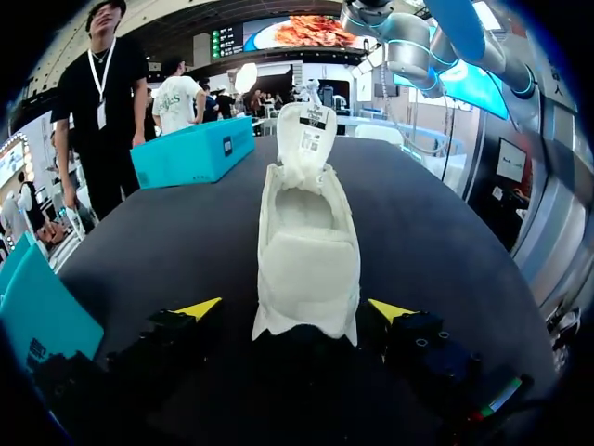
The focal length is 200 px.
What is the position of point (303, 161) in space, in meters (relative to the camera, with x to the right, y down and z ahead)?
(0.009, -0.074, 0.211)

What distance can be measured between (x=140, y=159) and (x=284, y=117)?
0.50 metres

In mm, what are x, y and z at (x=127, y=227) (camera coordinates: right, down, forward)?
(-365, -1, 311)

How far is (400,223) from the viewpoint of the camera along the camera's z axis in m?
0.30

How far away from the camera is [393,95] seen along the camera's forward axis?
3.79 m

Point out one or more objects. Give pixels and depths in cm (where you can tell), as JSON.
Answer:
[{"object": "dark table", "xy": [436, 233], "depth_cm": 27.1}, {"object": "teal shoebox", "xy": [194, 153], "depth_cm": 41.2}, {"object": "white shoe", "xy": [306, 251]}]

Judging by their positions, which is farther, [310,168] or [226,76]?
[226,76]

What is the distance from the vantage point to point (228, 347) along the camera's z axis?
5.81 inches

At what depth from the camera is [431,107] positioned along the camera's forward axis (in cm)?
264.2

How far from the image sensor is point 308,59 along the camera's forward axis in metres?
5.04

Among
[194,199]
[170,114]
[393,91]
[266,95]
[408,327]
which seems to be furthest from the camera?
[266,95]

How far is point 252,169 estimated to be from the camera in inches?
20.62

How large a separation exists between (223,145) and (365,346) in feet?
1.74

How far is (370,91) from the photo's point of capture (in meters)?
4.76

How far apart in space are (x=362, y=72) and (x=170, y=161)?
7.33 m

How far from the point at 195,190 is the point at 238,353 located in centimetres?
39.5

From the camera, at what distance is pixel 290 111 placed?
0.644 feet

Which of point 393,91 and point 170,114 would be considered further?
point 393,91
